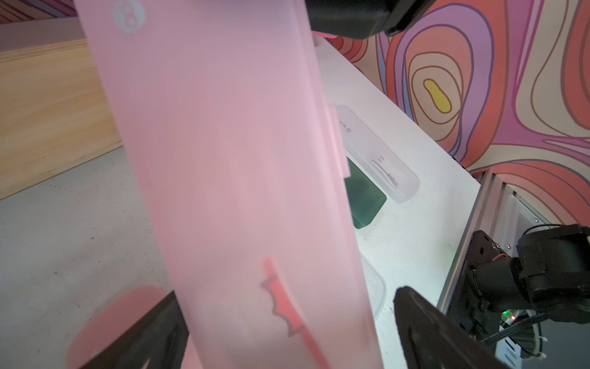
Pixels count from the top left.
The range offset of the spot at 486,139 beyond the spot at 131,233 is 26 cm.
The distance of the spot at 416,147 from the spot at 131,233 is about 52 cm.
Between the spot at 416,147 and the spot at 284,74, the lens is nearest to the spot at 284,74.
In the real scene, the spot at 284,74 and the spot at 486,139 are separated by 62 cm, point to point.
In this image, the depth of the spot at 466,13 is roughly 41 cm.
